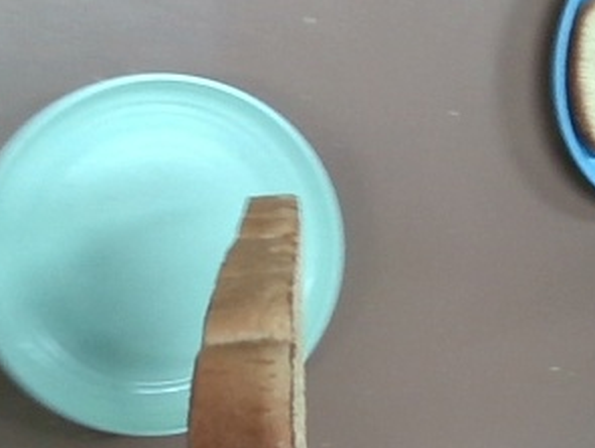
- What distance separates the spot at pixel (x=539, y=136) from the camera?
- Roughly 51.6cm.
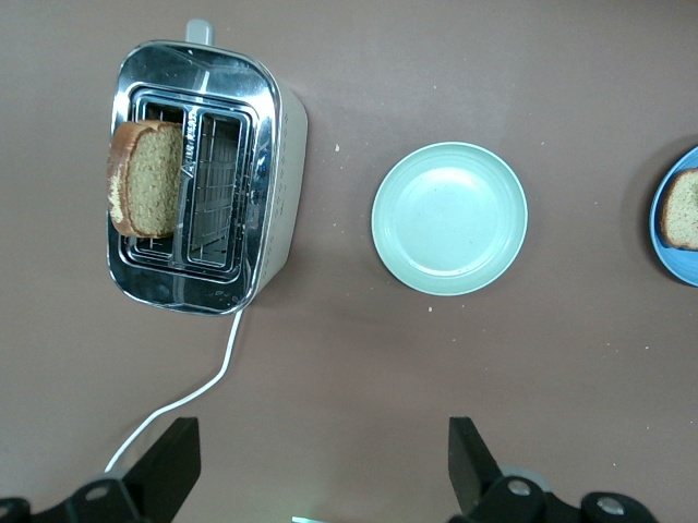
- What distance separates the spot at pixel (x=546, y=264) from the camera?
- Roughly 57.4cm.
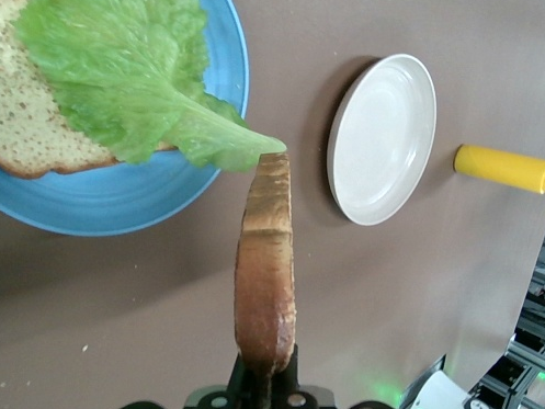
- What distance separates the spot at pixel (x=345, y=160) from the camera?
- Roughly 47.9cm.
